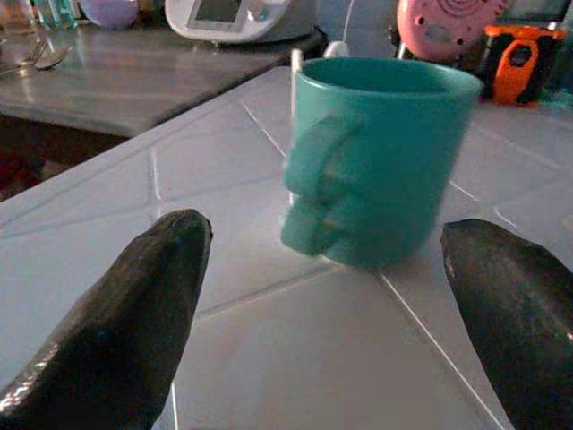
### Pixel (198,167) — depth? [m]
About 0.288 m

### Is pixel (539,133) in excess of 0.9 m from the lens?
No

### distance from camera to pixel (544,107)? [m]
About 0.451 m

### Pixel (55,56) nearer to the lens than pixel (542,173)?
No

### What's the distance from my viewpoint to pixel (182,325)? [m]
About 0.081 m

